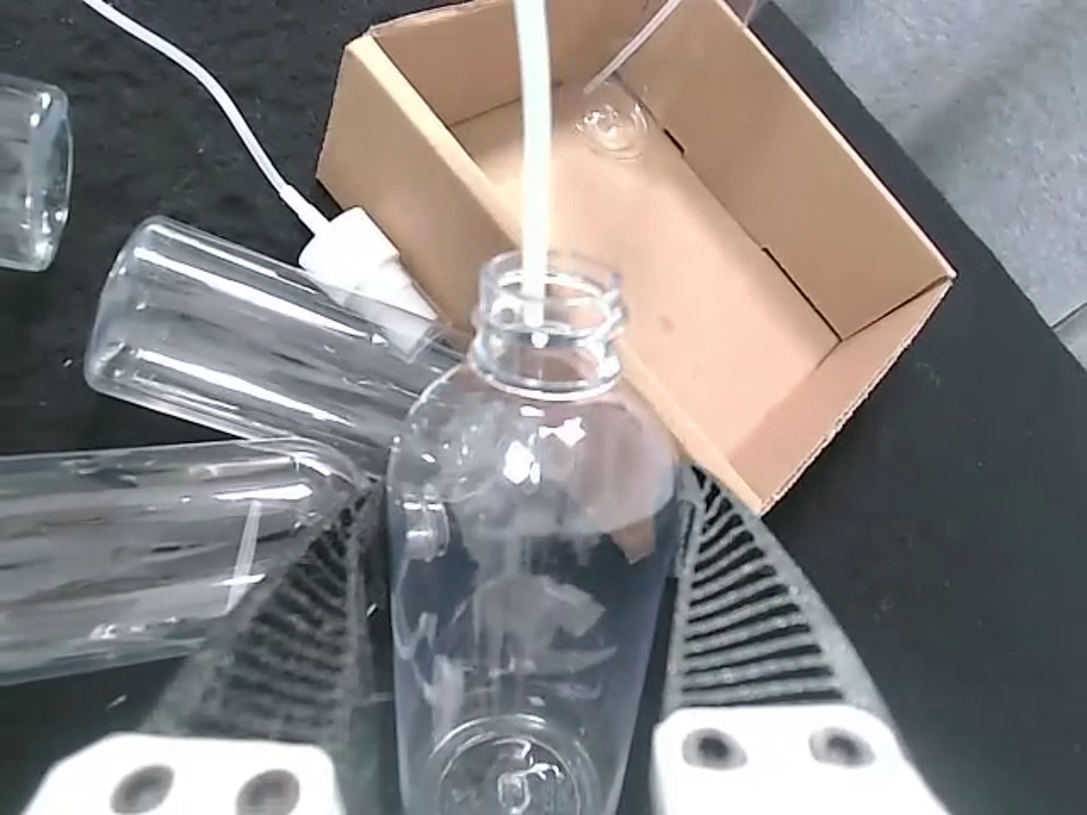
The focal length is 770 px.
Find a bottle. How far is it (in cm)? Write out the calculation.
Pixel: (534, 467)
Opposite edges: (391, 534), (678, 534)
Size in the image = 678 − 391 = 287 px
Physical size ≈ 4.7 cm
Distance = focal length × physical size / size in the image = 770 × 4.7 / 287 = 12.6 cm
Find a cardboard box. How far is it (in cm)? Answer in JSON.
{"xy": [778, 275], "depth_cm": 31.4}
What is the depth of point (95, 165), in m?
0.211
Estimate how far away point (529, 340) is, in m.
0.120
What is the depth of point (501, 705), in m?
0.132
